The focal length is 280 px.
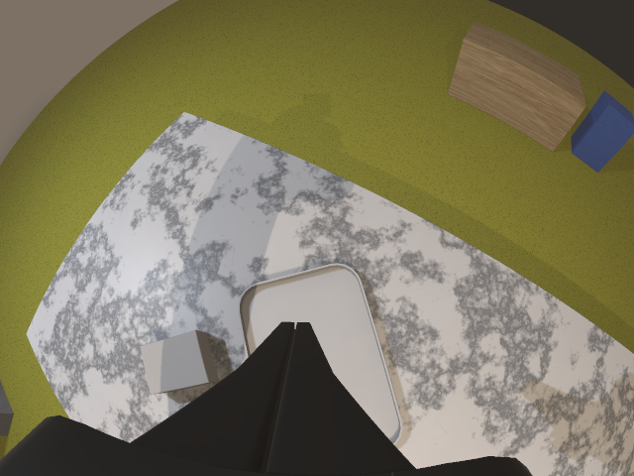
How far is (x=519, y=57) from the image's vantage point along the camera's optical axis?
1.01 meters

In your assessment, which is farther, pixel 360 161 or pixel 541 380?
pixel 360 161

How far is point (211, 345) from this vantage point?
0.36m

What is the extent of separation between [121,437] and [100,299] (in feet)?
0.82

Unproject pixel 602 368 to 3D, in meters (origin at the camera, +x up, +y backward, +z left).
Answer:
(-0.230, -0.273, -0.505)

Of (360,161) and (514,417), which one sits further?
(360,161)

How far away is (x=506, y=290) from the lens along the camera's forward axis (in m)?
0.36

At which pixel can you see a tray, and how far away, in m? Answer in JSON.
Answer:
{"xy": [335, 329], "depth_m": 0.359}

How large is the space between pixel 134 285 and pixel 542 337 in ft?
2.21

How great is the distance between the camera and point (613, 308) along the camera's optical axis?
0.83 meters

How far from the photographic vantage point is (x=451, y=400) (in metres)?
0.31

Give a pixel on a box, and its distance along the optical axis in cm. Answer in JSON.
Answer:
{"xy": [178, 362], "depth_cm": 32.2}

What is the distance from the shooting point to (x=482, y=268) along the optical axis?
37.6cm

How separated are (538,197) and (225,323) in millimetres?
1494

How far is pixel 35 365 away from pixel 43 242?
82.1cm

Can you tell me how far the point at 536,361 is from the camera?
307 millimetres

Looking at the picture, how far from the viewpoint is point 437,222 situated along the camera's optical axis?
1.11 metres

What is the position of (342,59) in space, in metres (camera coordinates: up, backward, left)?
(1.199, -1.637, -0.170)

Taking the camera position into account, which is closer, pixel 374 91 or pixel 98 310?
pixel 98 310
